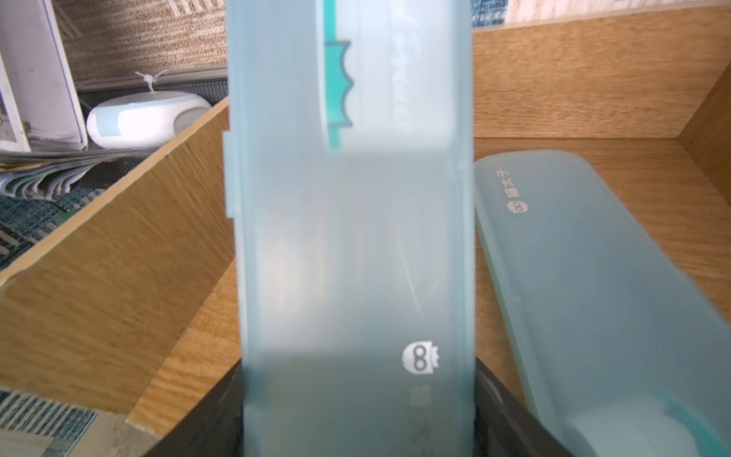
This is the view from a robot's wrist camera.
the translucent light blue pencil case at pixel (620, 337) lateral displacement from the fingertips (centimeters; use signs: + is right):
+10.0
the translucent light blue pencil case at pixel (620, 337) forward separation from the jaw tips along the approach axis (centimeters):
0.9
